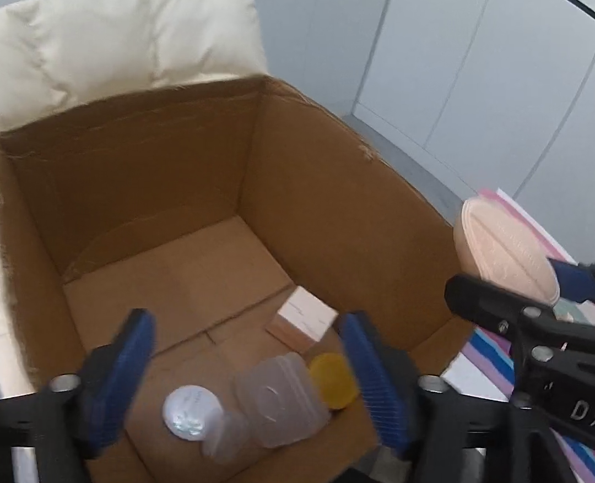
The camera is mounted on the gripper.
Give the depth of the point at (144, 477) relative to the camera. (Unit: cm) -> Close to 20.8 centimeters.
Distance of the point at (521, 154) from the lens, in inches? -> Maybe 44.1 inches.
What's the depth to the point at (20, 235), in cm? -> Maybe 18.1 centimeters.
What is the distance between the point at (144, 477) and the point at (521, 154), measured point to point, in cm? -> Close to 148.0 centimeters.
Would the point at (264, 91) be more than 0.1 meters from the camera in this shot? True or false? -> True.
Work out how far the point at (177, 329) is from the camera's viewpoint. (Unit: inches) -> It's roughly 13.8 inches from the lens.
